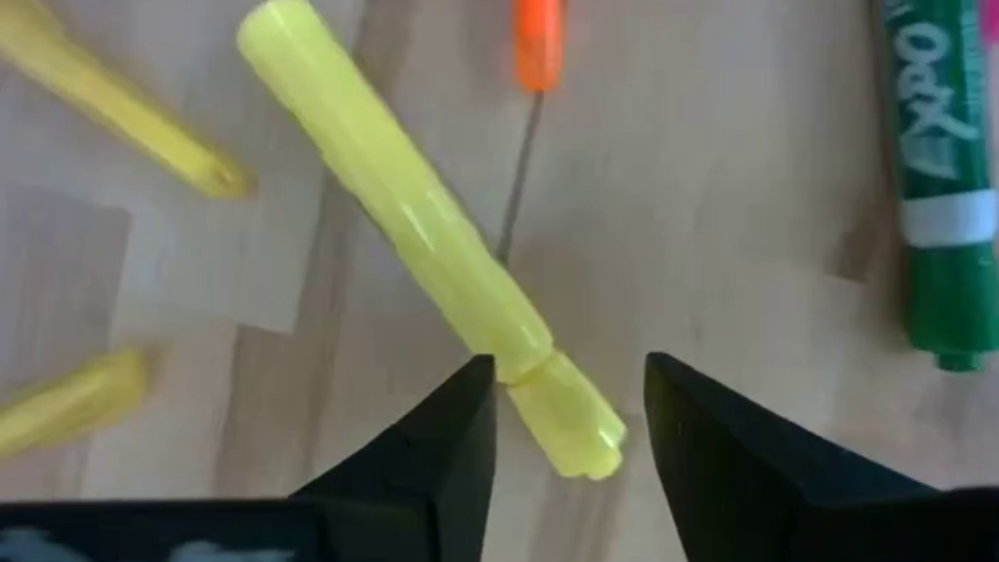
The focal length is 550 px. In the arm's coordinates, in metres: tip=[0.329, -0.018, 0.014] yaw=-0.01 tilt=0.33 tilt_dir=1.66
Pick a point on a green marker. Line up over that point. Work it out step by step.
Green marker: at (942, 175)
Spot straight below the gripper: (579, 371)
Error right in the picture ≈ 0.077 m
Error up in the picture ≈ 0.043 m
Picture right, in the arm's axes = (cos(yaw), sin(yaw)) = (cos(-0.01), sin(-0.01)) = (1.000, -0.010)
Picture up, in the arm's axes = (-sin(yaw), cos(yaw)) = (0.010, 1.000)
Move = error right × picture right + error up × picture up = 0.077 × (1.000, -0.010) + 0.043 × (0.010, 1.000) = (0.077, 0.042) m
Target = tip + move = (0.329, -0.018) + (0.077, 0.042) = (0.406, 0.024) m
Length of the move = √(0.077² + 0.042²) = 0.088 m
Lined up already (within 0.02 m)? 0.088 ≥ 0.02, so no
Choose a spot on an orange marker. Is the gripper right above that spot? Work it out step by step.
Orange marker: at (535, 36)
Spot straight below the gripper: (579, 371)
Error right in the picture ≈ -0.010 m
Error up in the picture ≈ 0.074 m
Picture right, in the arm's axes = (cos(yaw), sin(yaw)) = (cos(-0.01), sin(-0.01)) = (1.000, -0.010)
Picture up, in the arm's axes = (-sin(yaw), cos(yaw)) = (0.010, 1.000)
Move = error right × picture right + error up × picture up = -0.010 × (1.000, -0.010) + 0.074 × (0.010, 1.000) = (-0.009, 0.074) m
Target = tip + move = (0.329, -0.018) + (-0.009, 0.074) = (0.320, 0.056) m
Length of the move = √((-0.009)² + 0.074²) = 0.075 m
Lined up (within 0.02 m)? 0.075 ≥ 0.02, so no
